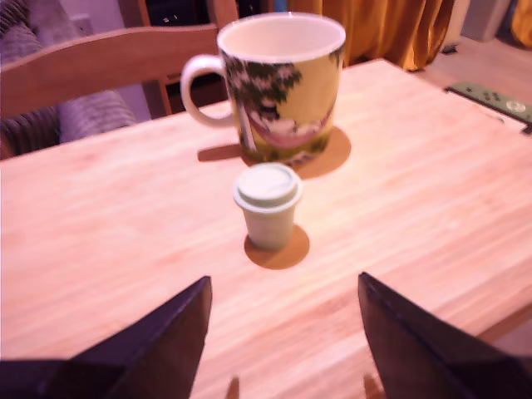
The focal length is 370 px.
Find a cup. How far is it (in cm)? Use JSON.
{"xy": [268, 190], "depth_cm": 18.7}
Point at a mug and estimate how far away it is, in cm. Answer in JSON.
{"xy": [279, 60], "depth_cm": 21.4}
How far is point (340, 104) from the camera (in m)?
0.334
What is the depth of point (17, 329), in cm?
18.4
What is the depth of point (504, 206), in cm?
23.1
